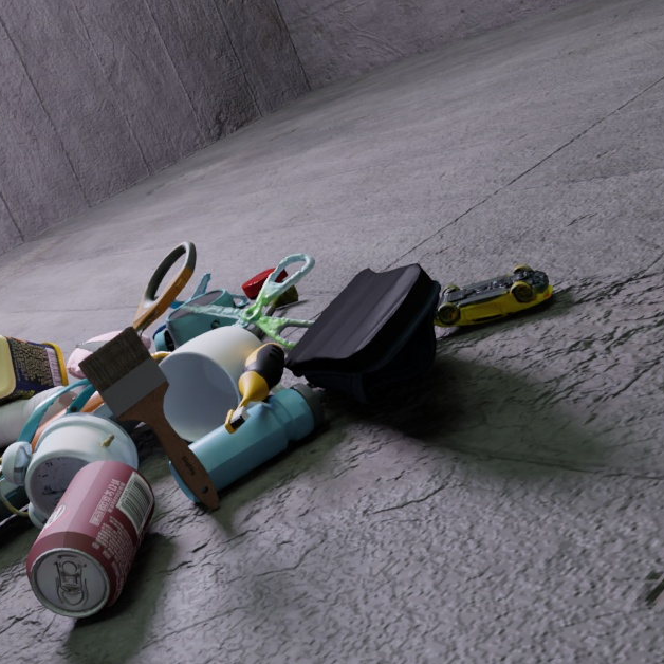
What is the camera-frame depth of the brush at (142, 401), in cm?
66.7
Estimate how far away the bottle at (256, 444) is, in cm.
72.4
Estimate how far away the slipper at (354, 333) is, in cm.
74.2
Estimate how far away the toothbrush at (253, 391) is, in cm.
71.7
